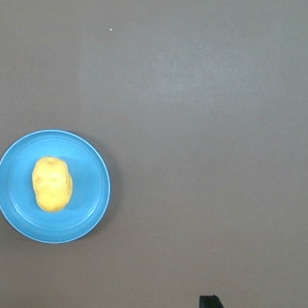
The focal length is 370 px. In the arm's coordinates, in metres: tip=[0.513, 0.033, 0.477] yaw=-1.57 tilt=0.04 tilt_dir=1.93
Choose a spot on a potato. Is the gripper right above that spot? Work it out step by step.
Potato: at (52, 184)
Where the gripper would land: (117, 168)
Error right in the image ≈ -0.102 m
Error up in the image ≈ -0.016 m
Image right, in the arm's axes = (cos(yaw), sin(yaw)) = (cos(-1.57), sin(-1.57)) = (0.001, -1.000)
Image up, in the arm's axes = (-sin(yaw), cos(yaw)) = (1.000, 0.001)
Move = error right × image right + error up × image up = -0.102 × (0.001, -1.000) + (-0.016) × (1.000, 0.001) = (-0.016, 0.102) m
Goal = tip + move = (0.513, 0.033) + (-0.016, 0.102) = (0.497, 0.135) m
Distance to move = √((-0.016)² + 0.102²) = 0.103 m
Lined up (within 0.02 m)? 0.103 ≥ 0.02, so no
